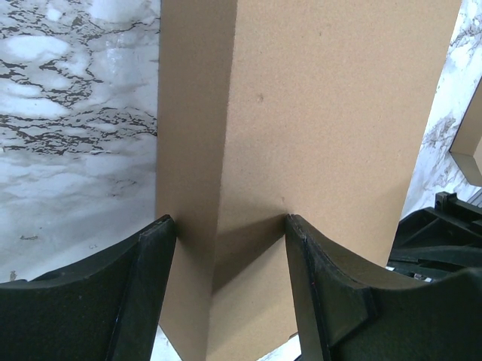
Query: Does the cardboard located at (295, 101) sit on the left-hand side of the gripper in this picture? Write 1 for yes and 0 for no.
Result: 0
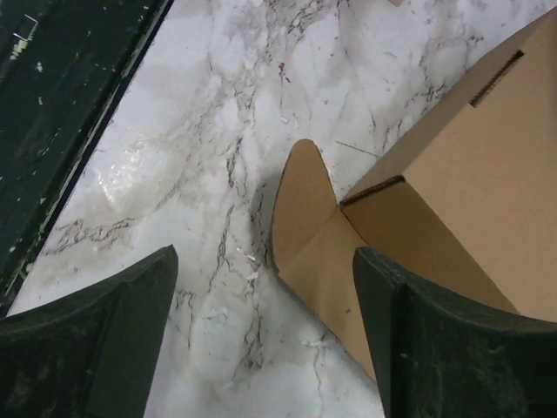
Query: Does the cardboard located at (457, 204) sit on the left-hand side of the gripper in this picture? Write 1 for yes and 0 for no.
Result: 0
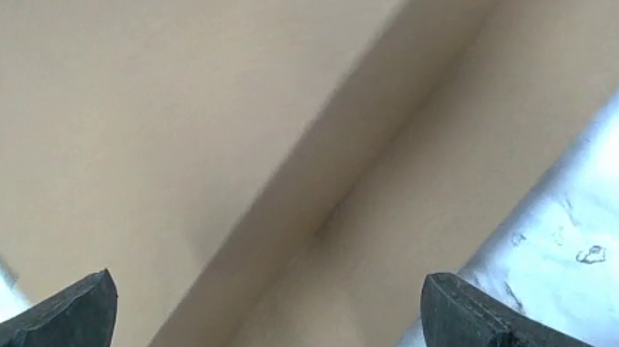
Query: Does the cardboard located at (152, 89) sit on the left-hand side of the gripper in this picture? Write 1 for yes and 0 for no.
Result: 1
